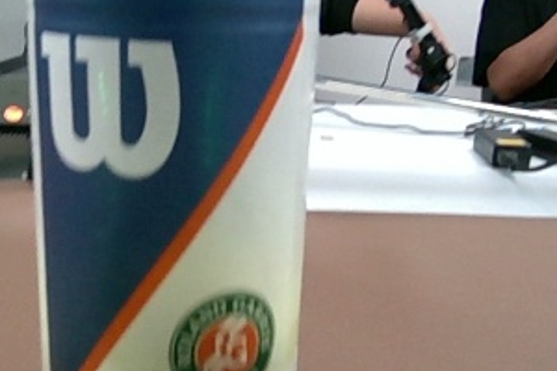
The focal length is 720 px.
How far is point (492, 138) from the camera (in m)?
0.903
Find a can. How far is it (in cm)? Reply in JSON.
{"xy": [173, 58], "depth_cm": 15.2}
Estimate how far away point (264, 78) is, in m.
0.159
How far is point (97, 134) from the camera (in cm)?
16.0
